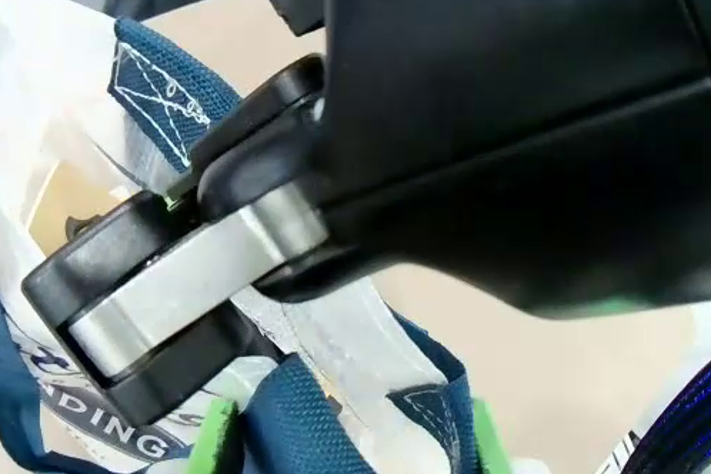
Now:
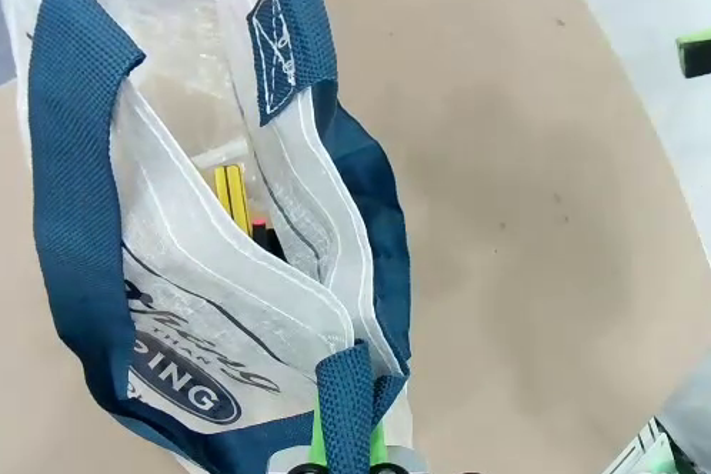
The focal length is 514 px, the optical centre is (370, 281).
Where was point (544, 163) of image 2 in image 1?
hidden
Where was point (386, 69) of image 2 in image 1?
hidden
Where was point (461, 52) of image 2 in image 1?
hidden
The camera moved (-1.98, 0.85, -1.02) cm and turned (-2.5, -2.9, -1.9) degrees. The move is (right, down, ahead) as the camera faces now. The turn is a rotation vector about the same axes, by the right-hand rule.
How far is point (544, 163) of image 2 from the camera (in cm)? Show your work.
In image 1: hidden, so can't triangulate
Depth by eye ~ 49.5 cm
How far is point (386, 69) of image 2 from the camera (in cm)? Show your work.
In image 1: hidden, so can't triangulate
Depth by eye ~ 44.3 cm
